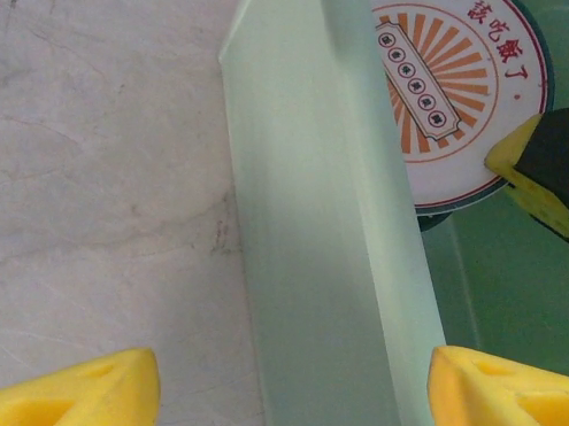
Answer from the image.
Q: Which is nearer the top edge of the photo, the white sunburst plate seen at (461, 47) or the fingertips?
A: the white sunburst plate seen at (461, 47)
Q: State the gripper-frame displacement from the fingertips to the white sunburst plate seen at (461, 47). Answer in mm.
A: right 105 mm, then up 36 mm, then forward 220 mm
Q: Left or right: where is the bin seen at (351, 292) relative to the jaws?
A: right
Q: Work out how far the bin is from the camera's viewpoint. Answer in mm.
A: 161 mm
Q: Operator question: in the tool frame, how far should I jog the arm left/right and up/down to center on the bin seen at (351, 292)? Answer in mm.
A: right 21 mm, then down 27 mm
